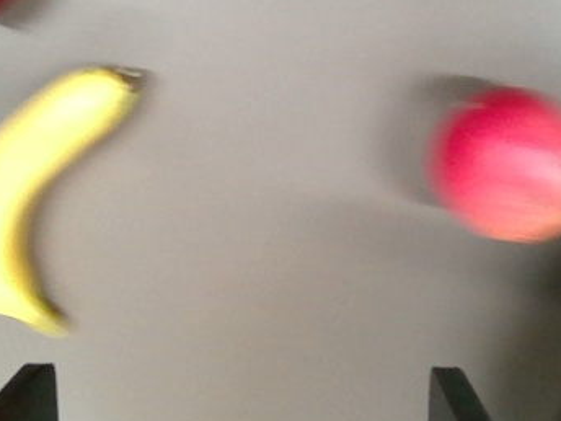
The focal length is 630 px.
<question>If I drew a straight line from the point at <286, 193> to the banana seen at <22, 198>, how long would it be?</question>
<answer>15.9 cm.</answer>
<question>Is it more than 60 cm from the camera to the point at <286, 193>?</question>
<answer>No.</answer>
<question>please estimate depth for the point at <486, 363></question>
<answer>41.6 cm.</answer>
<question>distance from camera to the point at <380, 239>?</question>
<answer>39.3 cm.</answer>
